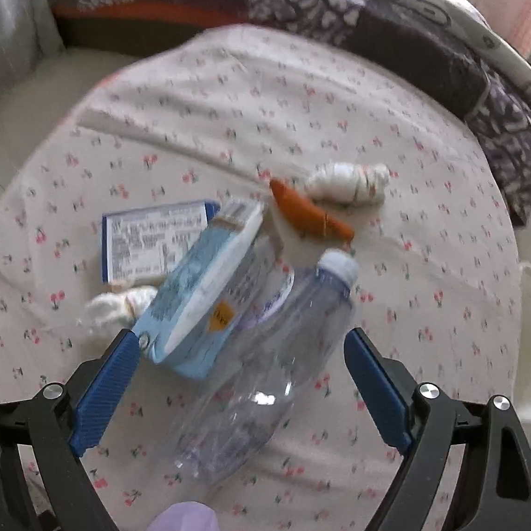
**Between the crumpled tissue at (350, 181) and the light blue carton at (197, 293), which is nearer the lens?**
Between the light blue carton at (197, 293) and the crumpled tissue at (350, 181), the lens is nearest to the light blue carton.

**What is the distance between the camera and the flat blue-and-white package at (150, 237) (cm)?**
Seen from the camera, the flat blue-and-white package at (150, 237) lies at a depth of 20.7 cm.

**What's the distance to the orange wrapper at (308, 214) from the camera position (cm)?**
The camera sees the orange wrapper at (308, 214) at a depth of 22.8 cm.

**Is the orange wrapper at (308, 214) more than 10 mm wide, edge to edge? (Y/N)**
Y

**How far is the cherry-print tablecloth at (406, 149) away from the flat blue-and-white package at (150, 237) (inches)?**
In the real scene, the cherry-print tablecloth at (406, 149) and the flat blue-and-white package at (150, 237) are separated by 11.9 in, point to point.

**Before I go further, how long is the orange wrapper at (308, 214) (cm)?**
The object referred to as the orange wrapper at (308, 214) is roughly 7.6 cm long.

